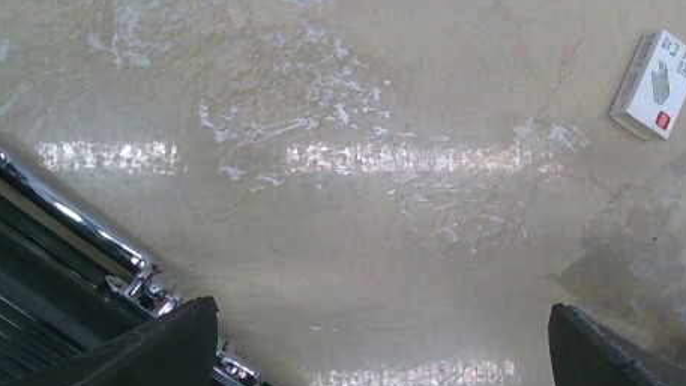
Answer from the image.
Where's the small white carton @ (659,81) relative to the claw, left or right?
right
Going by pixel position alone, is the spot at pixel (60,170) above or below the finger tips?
above
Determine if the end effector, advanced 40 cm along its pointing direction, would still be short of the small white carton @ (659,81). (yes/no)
no
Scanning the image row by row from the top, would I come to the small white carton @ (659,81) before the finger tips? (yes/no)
yes
